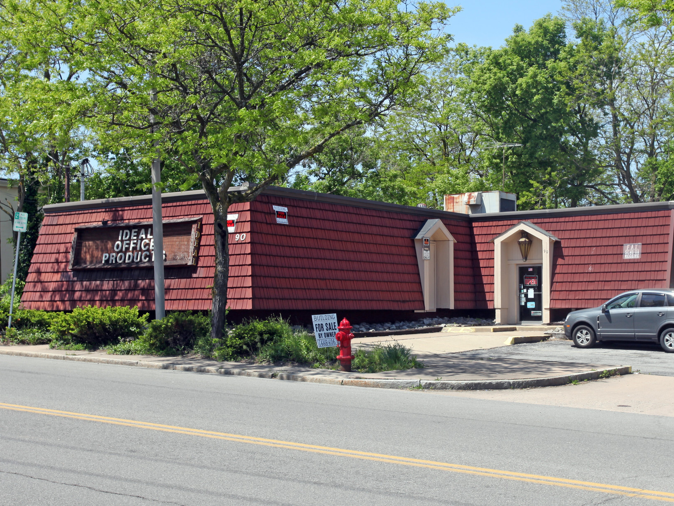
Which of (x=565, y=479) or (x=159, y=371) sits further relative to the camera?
(x=159, y=371)

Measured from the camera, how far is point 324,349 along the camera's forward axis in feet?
49.7

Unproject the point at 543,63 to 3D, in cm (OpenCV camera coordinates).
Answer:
(1219, -1118, 4149)

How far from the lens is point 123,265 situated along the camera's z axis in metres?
21.4

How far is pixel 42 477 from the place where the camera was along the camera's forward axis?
6.27 m

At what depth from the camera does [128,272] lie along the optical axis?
70.1ft

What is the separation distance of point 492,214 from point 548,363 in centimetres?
1193

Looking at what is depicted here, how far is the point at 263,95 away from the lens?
51.4 ft

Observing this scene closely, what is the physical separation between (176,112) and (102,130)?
1735mm

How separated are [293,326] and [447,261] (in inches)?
311

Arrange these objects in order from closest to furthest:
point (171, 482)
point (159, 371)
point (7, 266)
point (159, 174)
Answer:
1. point (171, 482)
2. point (159, 371)
3. point (159, 174)
4. point (7, 266)

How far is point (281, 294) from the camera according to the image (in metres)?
19.9

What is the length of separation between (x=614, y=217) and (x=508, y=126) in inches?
740

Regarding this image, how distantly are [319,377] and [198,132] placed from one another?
6285mm

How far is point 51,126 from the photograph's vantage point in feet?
49.5

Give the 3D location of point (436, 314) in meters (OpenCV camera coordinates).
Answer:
(3.62, 2.24, 25.81)

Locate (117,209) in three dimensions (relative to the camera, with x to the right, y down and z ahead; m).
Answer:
(-6.76, -1.33, 22.14)

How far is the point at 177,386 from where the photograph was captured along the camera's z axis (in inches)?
474

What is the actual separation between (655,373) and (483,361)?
353cm

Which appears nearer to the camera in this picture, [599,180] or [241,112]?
[241,112]

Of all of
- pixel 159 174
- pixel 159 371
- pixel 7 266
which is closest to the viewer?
pixel 159 371

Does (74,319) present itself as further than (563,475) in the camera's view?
Yes

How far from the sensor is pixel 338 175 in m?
39.9
